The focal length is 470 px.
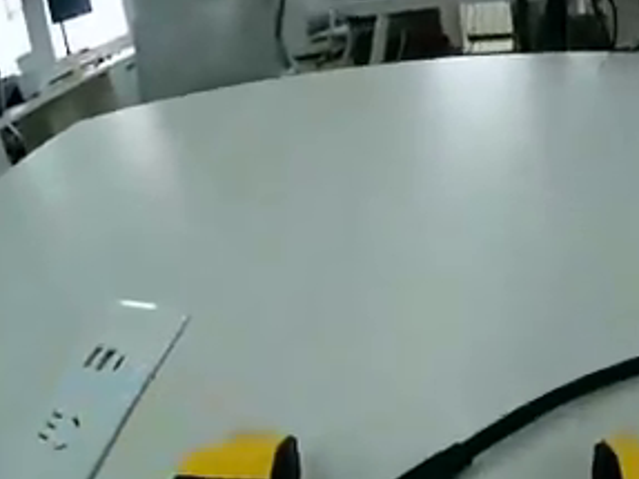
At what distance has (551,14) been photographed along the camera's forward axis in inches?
24.69

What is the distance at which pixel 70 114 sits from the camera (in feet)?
7.015

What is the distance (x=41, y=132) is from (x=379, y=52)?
5.594 ft

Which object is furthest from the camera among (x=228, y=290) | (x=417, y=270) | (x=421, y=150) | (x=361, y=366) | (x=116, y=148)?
(x=116, y=148)

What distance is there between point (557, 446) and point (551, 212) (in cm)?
13.1

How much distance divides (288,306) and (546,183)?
0.500 ft

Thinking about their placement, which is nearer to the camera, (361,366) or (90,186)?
(361,366)

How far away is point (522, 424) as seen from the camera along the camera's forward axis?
0.390ft

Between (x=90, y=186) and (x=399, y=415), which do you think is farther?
(x=90, y=186)

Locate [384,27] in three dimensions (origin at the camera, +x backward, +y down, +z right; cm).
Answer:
(-179.5, -87.1, 23.5)

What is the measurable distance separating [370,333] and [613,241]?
0.115 meters

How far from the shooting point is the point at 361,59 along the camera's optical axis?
217.8cm

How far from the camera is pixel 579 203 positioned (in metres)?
0.211

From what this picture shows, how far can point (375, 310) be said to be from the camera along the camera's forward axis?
189 millimetres

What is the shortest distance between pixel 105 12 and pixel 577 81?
5319 mm

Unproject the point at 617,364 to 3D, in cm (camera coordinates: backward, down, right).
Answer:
(-12.4, 4.2, 9.2)

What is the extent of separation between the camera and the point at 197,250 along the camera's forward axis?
0.878 feet

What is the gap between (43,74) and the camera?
2343mm

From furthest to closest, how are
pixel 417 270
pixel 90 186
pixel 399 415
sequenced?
1. pixel 90 186
2. pixel 417 270
3. pixel 399 415

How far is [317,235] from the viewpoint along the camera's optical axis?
0.815 feet

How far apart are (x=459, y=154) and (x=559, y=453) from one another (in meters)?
0.213

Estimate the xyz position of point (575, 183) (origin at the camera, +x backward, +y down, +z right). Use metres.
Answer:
(-0.227, -0.030, 0.137)

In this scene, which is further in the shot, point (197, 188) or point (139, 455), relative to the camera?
point (197, 188)
